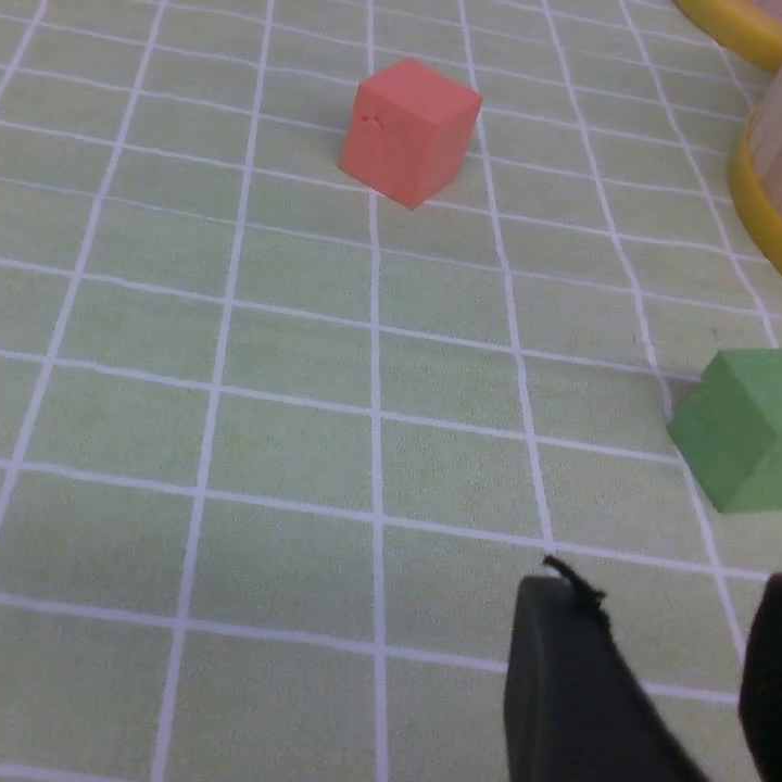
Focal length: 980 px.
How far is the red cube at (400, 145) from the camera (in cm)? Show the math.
Real size ≈ 4.8 cm
Opposite edges: (378, 191), (437, 72)
Apparent size = √((437 - 378)² + (191 - 72)²) = 133 px
Depth = focal length × real size / apparent size = 980 × 4.8 / 133 = 35.4 cm
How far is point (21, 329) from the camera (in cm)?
27.9
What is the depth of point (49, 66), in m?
0.381
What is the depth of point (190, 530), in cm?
24.4
